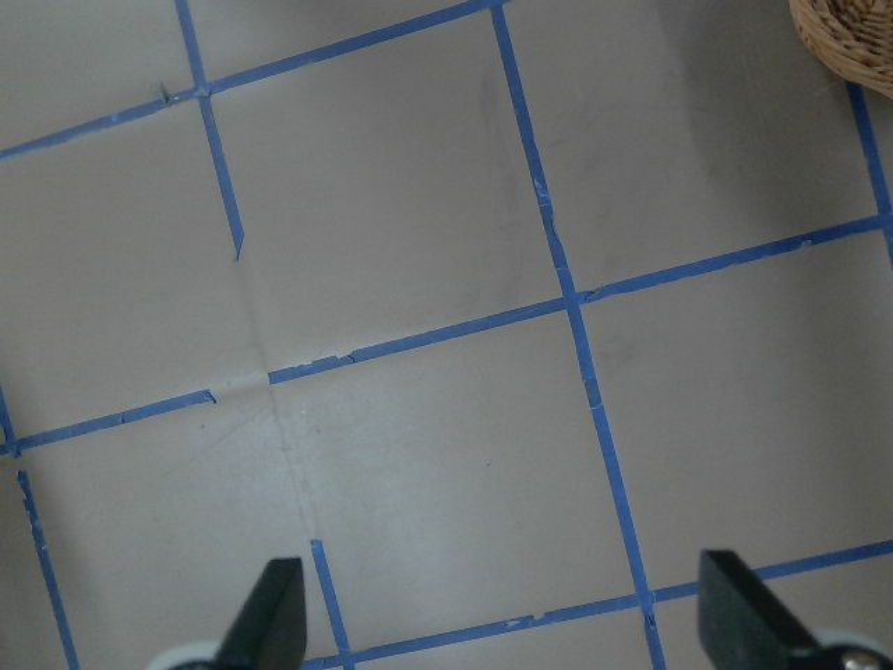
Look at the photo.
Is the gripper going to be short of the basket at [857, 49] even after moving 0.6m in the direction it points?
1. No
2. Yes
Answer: 1
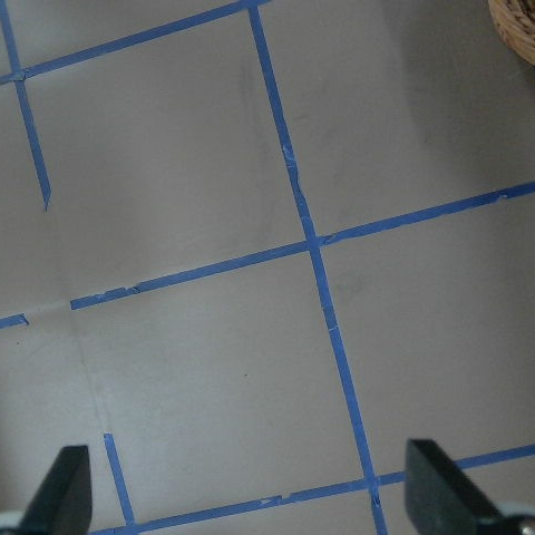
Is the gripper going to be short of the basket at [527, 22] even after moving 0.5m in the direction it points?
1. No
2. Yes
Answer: 1
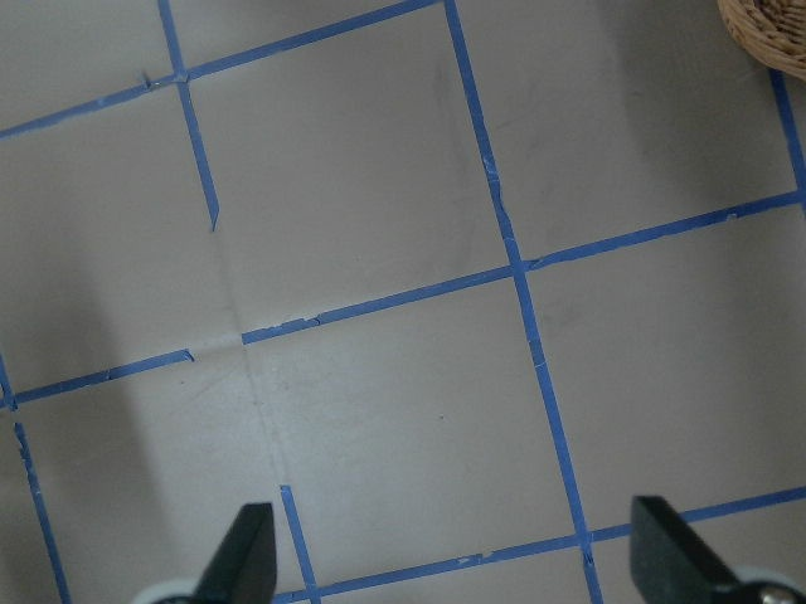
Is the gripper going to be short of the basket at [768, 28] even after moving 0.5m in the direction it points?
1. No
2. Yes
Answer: 1
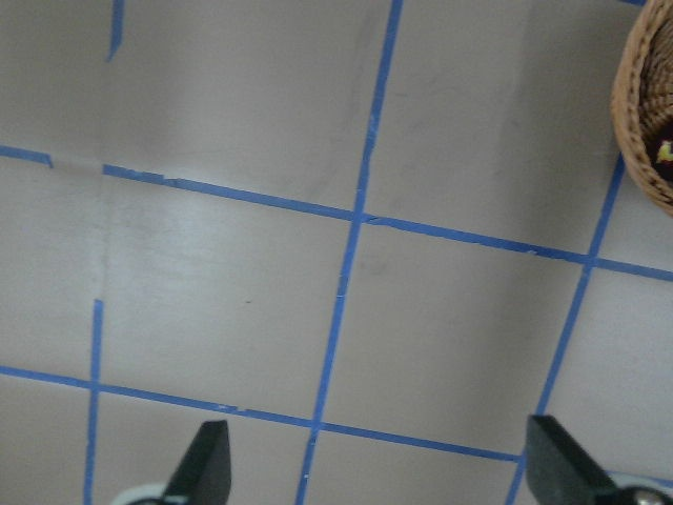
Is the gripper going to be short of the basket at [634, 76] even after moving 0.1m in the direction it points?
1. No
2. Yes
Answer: 2
